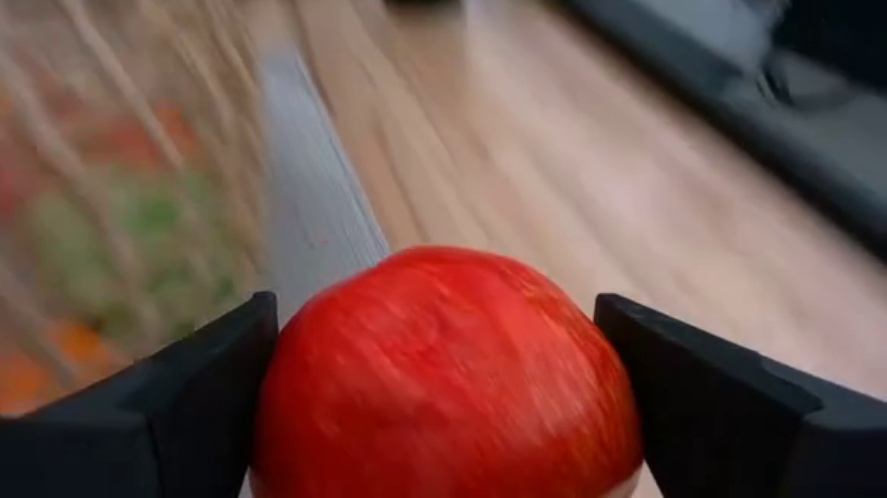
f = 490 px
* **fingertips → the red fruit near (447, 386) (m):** 0.034
